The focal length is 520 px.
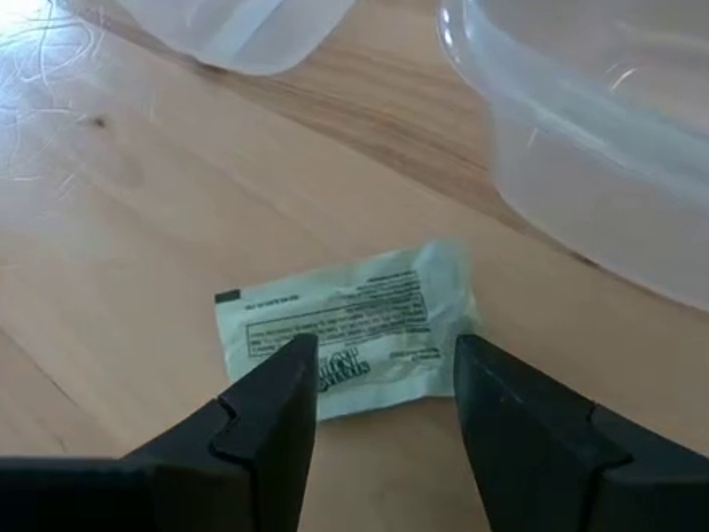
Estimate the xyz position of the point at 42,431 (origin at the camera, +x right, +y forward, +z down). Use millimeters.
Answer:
(-79, 125, 42)

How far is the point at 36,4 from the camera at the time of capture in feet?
0.622

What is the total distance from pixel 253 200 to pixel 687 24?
4.61 inches

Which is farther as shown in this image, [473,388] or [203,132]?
[203,132]

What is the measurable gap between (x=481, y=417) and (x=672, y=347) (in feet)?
0.149

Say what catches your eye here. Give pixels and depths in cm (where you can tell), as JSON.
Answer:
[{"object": "printed packet", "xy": [344, 327], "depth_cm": 12.1}, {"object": "bin walls", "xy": [642, 155]}]

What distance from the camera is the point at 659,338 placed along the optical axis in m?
0.108

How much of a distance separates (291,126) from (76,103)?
0.078 m

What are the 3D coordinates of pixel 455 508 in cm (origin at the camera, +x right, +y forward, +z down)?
(2.0, 10.3, 4.8)

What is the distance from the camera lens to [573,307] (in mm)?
113

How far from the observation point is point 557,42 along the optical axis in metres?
0.139

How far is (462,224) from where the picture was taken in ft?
0.410

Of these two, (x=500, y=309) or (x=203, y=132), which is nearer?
(x=500, y=309)

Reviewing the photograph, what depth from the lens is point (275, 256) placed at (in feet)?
0.430

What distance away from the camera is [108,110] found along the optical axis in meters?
0.162

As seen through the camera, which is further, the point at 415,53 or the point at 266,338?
the point at 415,53

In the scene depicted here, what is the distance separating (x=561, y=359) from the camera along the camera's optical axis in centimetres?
11.0

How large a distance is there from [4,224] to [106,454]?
8.2 cm
